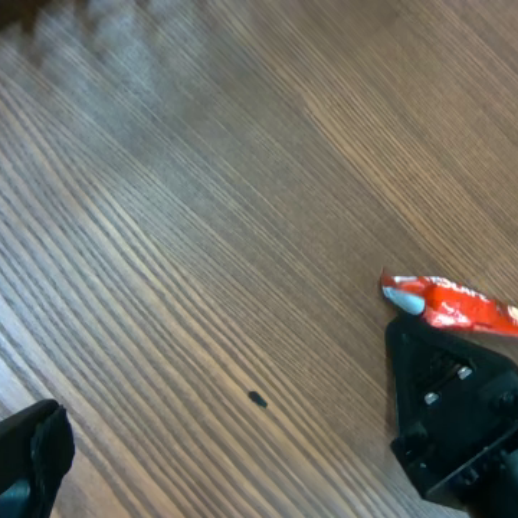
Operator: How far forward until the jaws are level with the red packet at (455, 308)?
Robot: 0.166 metres.
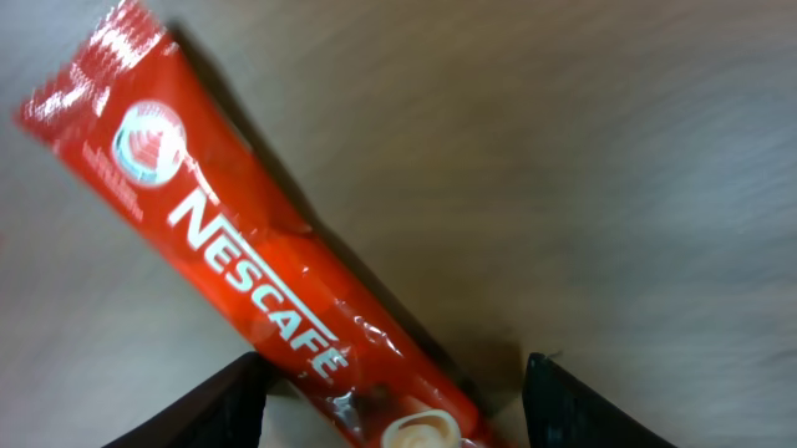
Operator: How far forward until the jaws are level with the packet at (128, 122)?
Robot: 0.006 metres.
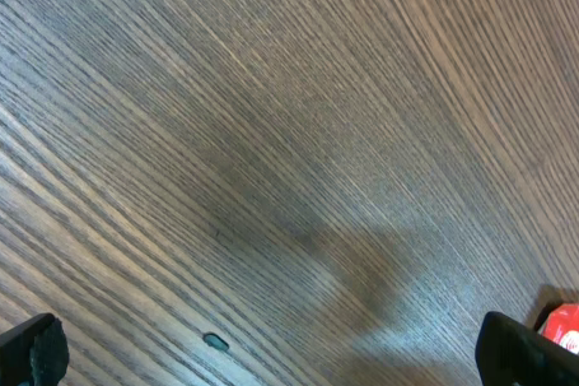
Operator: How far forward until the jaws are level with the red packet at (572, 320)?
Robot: 0.101 metres.
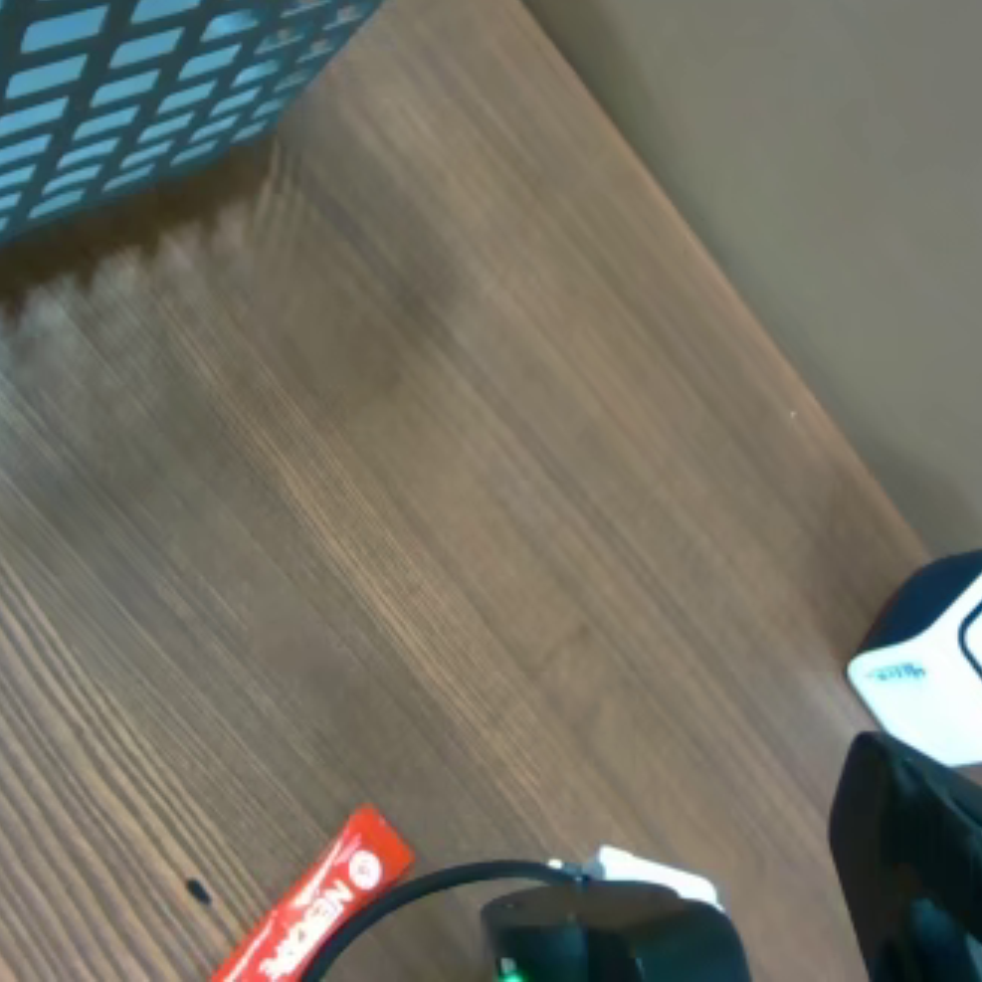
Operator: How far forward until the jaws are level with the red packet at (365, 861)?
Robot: 0.225 metres.
